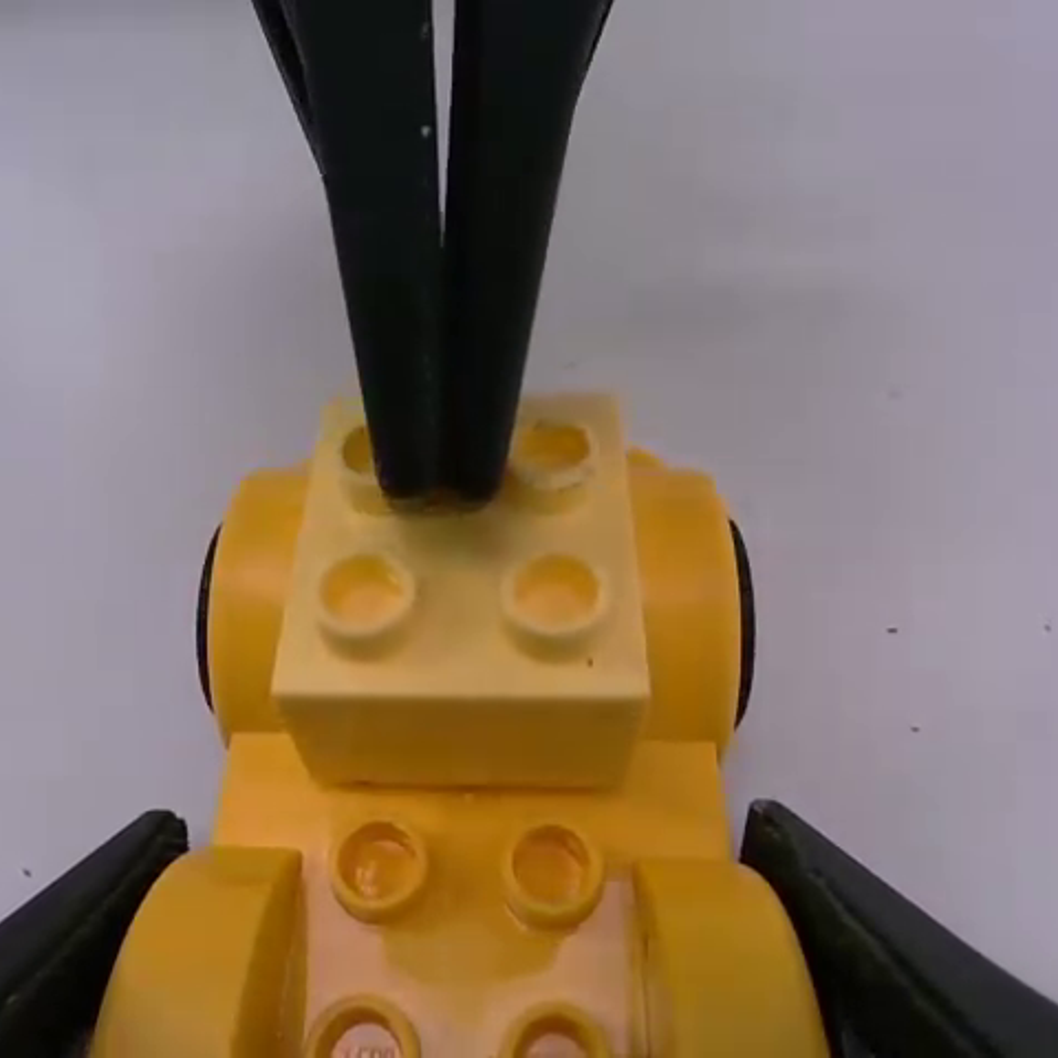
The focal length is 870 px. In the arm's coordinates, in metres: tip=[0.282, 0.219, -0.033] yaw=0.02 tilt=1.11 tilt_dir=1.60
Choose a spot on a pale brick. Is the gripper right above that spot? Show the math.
Pale brick: pixel (463, 702)
Going straight down, the gripper lands at: (460, 856)
Gap right in the image ≈ 0.001 m
Gap up in the image ≈ 0.002 m
Image right, in the arm's axes = (cos(yaw), sin(yaw)) = (cos(0.02), sin(0.02)) = (1.000, 0.020)
Image up, in the arm's axes = (-sin(yaw), cos(yaw)) = (-0.020, 1.000)
Move = gap right × image right + gap up × image up = 0.001 × (1.000, 0.020) + 0.002 × (-0.020, 1.000) = (0.001, 0.002) m
Target = tip + move = (0.282, 0.219) + (0.001, 0.002) = (0.283, 0.221) m
Distance to move = √(0.001² + 0.002²) = 0.002 m
Lined up (within 0.02 m)? 0.002 < 0.02, so yes
